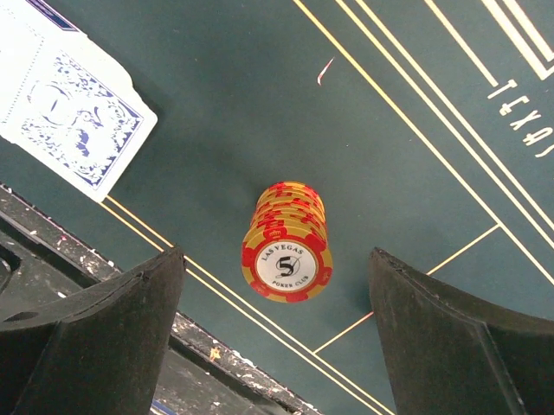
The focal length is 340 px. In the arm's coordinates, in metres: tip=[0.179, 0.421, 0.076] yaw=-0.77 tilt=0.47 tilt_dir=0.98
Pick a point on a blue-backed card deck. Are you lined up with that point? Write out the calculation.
Blue-backed card deck: pixel (72, 108)
Where the gripper would land: (274, 255)
Error right in the image ≈ -0.102 m
Error up in the image ≈ 0.058 m
Image right, in the arm's axes = (cos(yaw), sin(yaw)) = (cos(-0.77), sin(-0.77)) = (0.718, -0.696)
Image up, in the arm's axes = (-sin(yaw), cos(yaw)) = (0.696, 0.718)
Move = error right * image right + error up * image up = -0.102 * (0.718, -0.696) + 0.058 * (0.696, 0.718) = (-0.033, 0.113) m
New position = tip + move = (0.179, 0.421) + (-0.033, 0.113) = (0.146, 0.534) m
Length of the move = sqrt((-0.033)^2 + 0.113^2) = 0.118 m
Lined up (within 0.02 m)? 0.118 >= 0.02, so no
